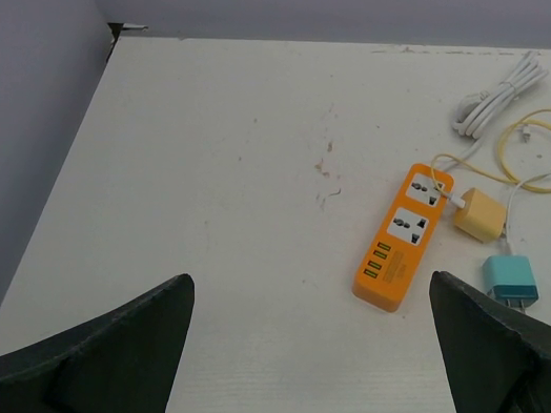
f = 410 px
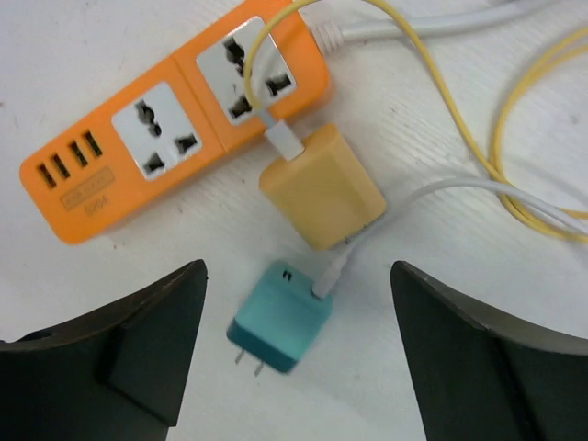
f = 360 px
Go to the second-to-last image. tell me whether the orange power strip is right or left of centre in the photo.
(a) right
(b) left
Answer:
(a)
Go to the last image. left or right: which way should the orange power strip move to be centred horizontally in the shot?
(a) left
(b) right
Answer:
(b)
